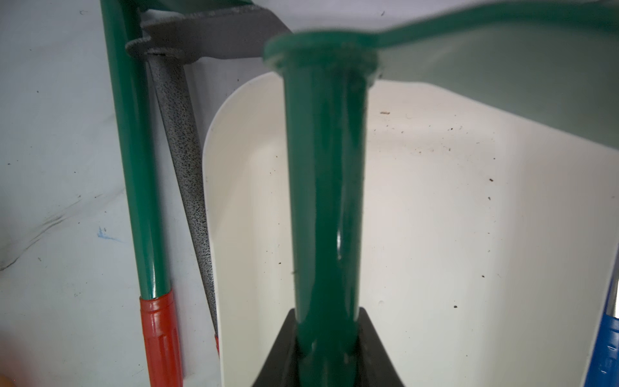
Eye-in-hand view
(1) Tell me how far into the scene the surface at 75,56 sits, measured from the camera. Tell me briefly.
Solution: The camera sees the surface at 75,56 at a depth of 17.8 centimetres.
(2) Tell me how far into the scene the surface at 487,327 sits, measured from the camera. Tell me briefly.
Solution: The camera sees the surface at 487,327 at a depth of 22.4 centimetres.
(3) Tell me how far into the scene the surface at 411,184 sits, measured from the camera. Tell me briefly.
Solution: The camera sees the surface at 411,184 at a depth of 19.4 centimetres.
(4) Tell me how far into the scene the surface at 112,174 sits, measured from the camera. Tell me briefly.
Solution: The camera sees the surface at 112,174 at a depth of 19.6 centimetres.
